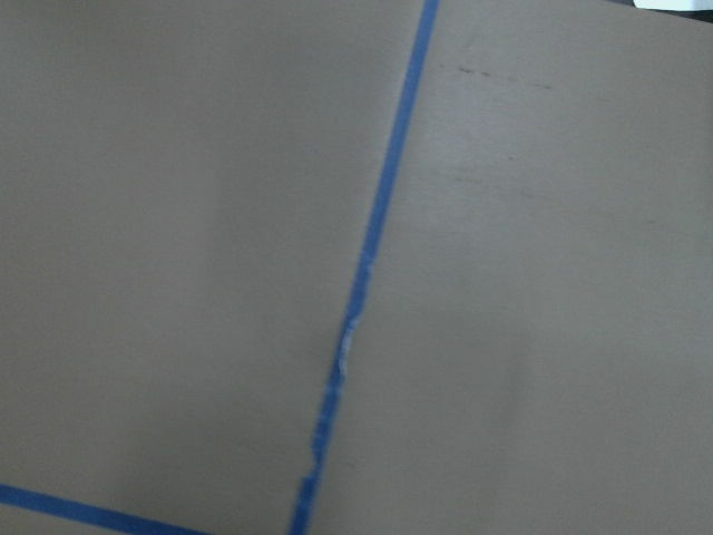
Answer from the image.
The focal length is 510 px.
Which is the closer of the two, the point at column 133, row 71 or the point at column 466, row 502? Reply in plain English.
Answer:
Of the point at column 133, row 71 and the point at column 466, row 502, nearest the camera position is the point at column 466, row 502.
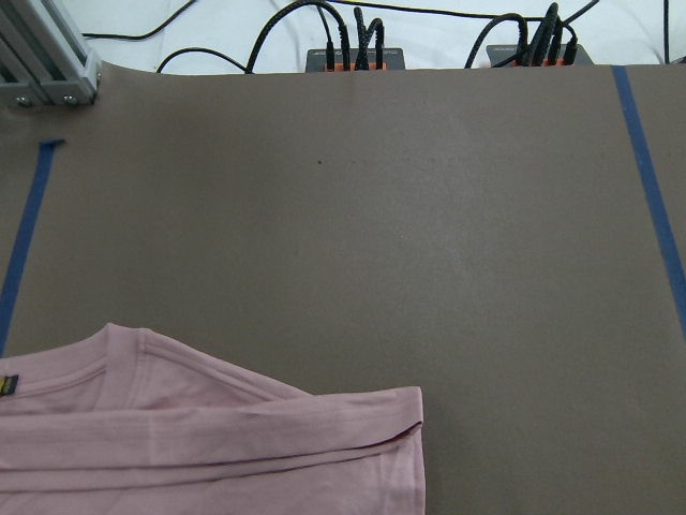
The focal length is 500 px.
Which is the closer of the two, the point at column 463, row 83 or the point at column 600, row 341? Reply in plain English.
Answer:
Of the point at column 463, row 83 and the point at column 600, row 341, nearest the camera position is the point at column 600, row 341.
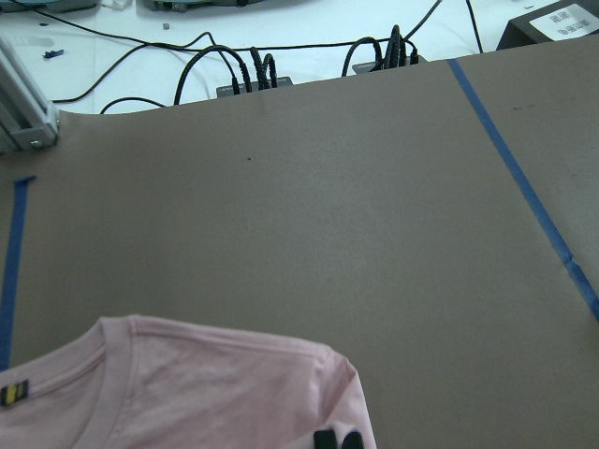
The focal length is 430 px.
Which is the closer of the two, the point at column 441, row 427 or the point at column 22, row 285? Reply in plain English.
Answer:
Of the point at column 441, row 427 and the point at column 22, row 285, nearest the camera position is the point at column 441, row 427.
